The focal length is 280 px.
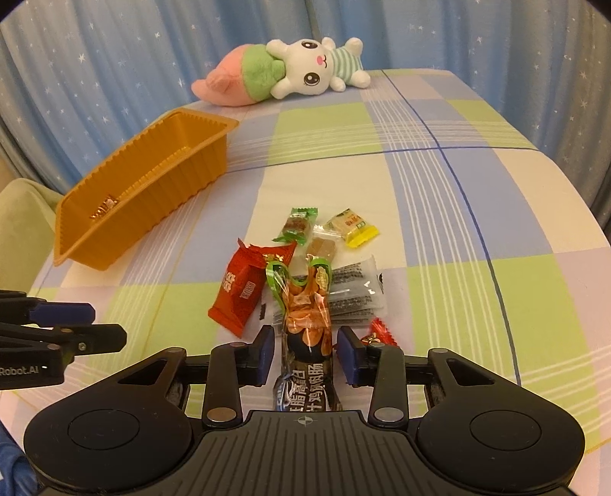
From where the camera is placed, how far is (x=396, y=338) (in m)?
0.181

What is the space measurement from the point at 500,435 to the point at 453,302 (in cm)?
15.8

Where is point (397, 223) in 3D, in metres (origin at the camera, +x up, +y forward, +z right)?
(0.036, 0.243, 0.082)

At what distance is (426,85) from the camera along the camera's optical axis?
0.442m

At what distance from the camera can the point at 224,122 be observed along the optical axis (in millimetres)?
308

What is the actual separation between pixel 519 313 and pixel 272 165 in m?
0.311

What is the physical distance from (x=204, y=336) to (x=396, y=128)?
1.122ft

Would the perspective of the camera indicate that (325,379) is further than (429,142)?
No

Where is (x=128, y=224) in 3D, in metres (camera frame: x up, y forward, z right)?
(0.045, 0.280, -0.202)

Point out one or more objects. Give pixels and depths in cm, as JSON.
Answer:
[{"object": "long sausage packet", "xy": [307, 324], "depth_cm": 13.8}, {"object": "checked tablecloth", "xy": [458, 198], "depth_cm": 24.7}]

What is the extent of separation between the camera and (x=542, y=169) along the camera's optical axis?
249 millimetres

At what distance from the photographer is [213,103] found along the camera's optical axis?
0.536 m

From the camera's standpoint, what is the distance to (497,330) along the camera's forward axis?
0.538 ft

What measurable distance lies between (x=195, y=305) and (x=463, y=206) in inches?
10.31

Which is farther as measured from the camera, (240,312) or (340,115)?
(340,115)

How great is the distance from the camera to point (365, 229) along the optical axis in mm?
238

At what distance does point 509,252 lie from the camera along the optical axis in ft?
0.650

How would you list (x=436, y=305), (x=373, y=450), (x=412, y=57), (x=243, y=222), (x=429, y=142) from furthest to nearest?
(x=412, y=57) > (x=429, y=142) > (x=243, y=222) > (x=436, y=305) > (x=373, y=450)
